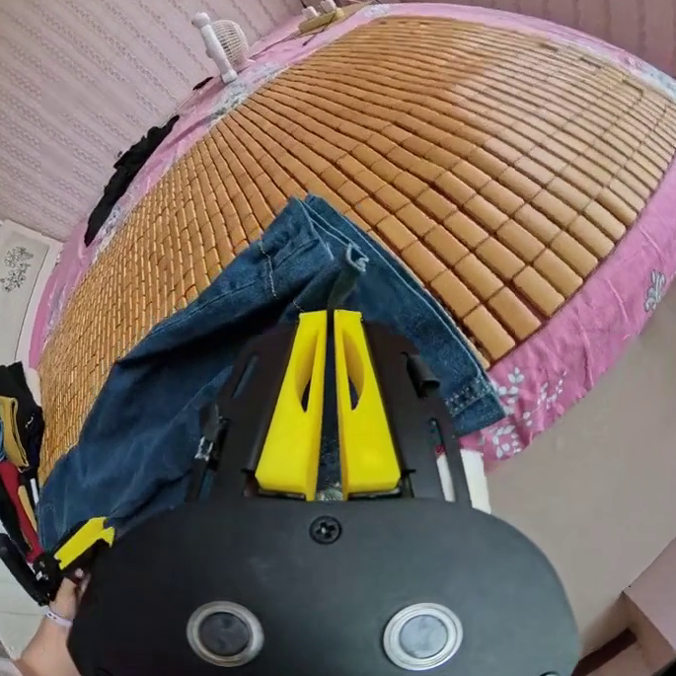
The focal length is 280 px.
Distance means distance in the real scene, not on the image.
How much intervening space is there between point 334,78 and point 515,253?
57.2 centimetres

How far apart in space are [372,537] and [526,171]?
1.097 feet

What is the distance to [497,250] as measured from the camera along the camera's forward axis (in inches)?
8.58

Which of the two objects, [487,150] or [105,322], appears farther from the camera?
[105,322]

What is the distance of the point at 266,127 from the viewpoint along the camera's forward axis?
473 millimetres

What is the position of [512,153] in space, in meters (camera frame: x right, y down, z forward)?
(0.200, -0.200, 0.228)

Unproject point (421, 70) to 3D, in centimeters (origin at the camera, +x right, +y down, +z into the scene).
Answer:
(16.2, -47.7, 33.7)

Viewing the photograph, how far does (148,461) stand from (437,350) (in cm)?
35.7

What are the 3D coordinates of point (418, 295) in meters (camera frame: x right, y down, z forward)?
(0.069, -0.035, 0.226)

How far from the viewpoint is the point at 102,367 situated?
1.605ft

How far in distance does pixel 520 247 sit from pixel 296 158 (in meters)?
0.363

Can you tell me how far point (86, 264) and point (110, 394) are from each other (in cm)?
93.9

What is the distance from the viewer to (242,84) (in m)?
0.713

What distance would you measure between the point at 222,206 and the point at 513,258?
1.526 ft

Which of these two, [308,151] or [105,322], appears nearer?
[308,151]

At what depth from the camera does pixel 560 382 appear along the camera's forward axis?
191 millimetres

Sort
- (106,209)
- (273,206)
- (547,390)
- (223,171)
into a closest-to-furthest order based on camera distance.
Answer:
(547,390) < (273,206) < (223,171) < (106,209)

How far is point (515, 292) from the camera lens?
0.670 ft

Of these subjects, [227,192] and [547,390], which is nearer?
[547,390]

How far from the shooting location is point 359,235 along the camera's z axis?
26.4 centimetres

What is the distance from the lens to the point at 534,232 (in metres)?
0.205

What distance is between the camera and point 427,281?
9.46 inches

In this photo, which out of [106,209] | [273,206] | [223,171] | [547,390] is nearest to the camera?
[547,390]
